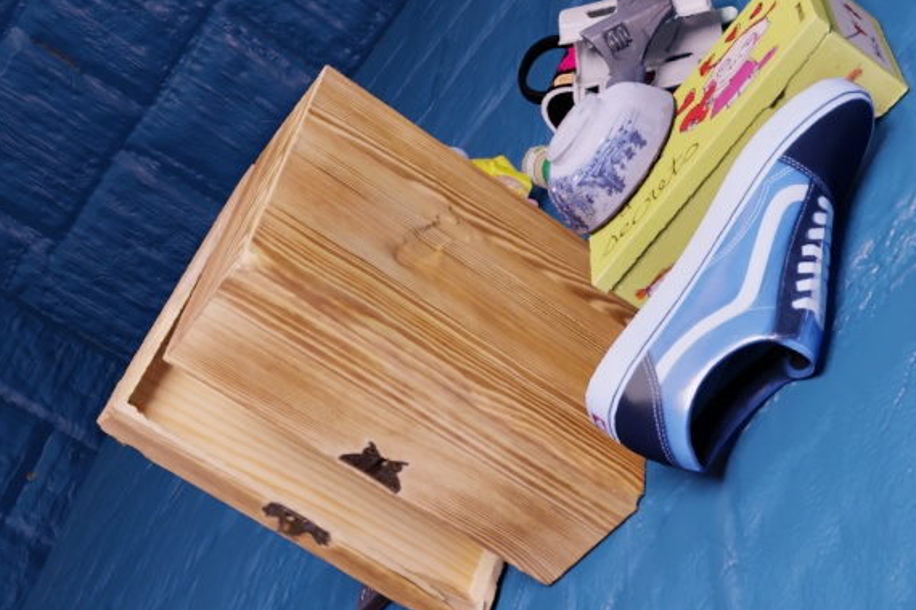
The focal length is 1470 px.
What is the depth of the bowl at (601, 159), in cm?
97.7
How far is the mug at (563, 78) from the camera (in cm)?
128.1
